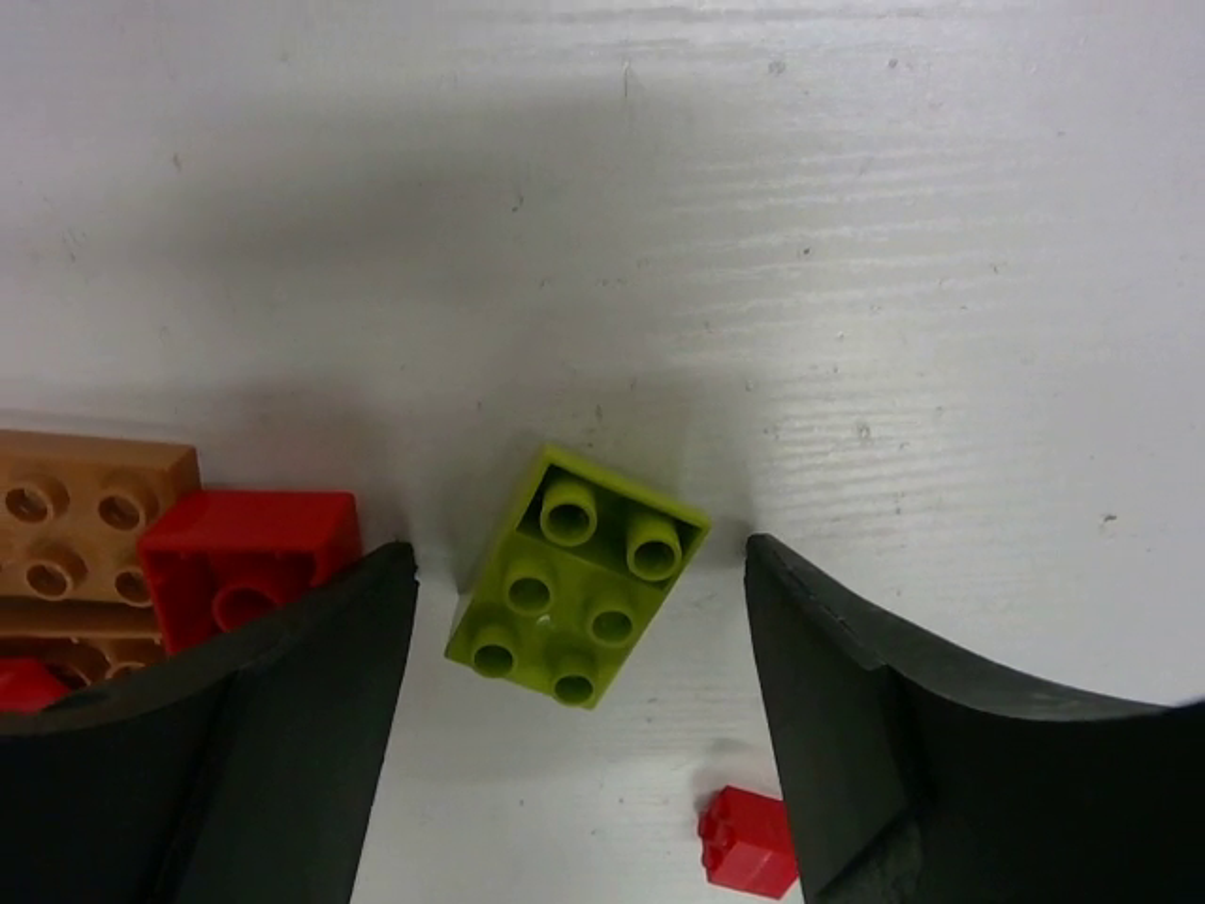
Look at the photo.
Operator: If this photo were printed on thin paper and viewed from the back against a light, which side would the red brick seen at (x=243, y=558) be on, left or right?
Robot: right
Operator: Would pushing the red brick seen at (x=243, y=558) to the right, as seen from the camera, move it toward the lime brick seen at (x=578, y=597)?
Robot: yes
